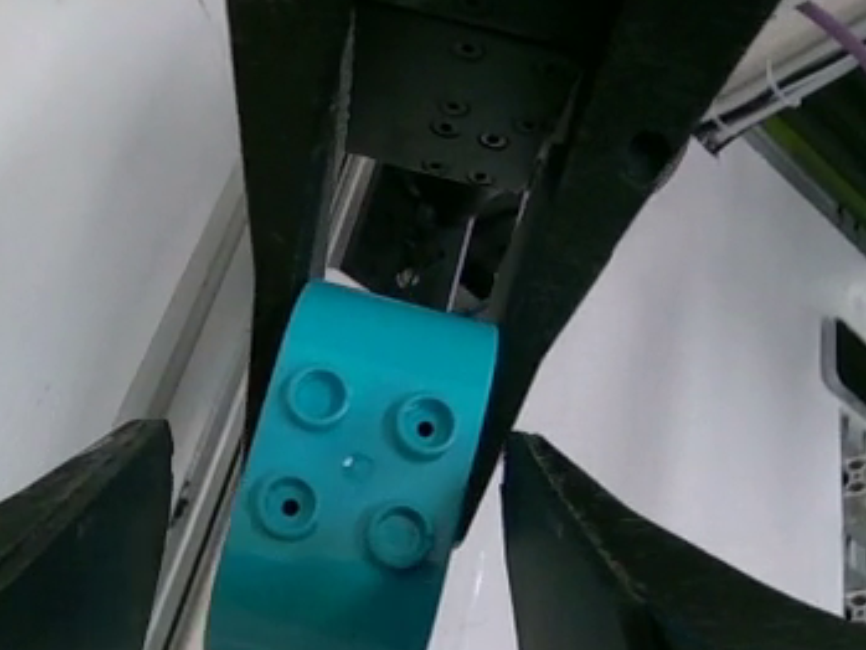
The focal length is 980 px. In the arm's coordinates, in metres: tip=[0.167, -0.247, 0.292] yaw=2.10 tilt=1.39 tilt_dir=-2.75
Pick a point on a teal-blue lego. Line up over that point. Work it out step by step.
Teal-blue lego: at (366, 437)
Where the gripper would land: (330, 450)
Offset right in the picture ~ 0.001 m
Offset up in the picture ~ -0.001 m
Picture right, in the arm's axes = (cos(yaw), sin(yaw)) = (cos(2.10), sin(2.10)) = (-0.505, 0.863)
Picture up, in the arm's axes = (-sin(yaw), cos(yaw)) = (-0.863, -0.505)
Move = offset right * picture right + offset up * picture up = 0.001 * (-0.505, 0.863) + (-0.001) * (-0.863, -0.505) = (0.000, 0.001) m
New position = tip + move = (0.167, -0.247) + (0.000, 0.001) = (0.167, -0.246) m
Distance to move = sqrt(0.000**2 + 0.001**2) = 0.001 m
Lined up already (within 0.02 m)? 0.001 < 0.02, so yes
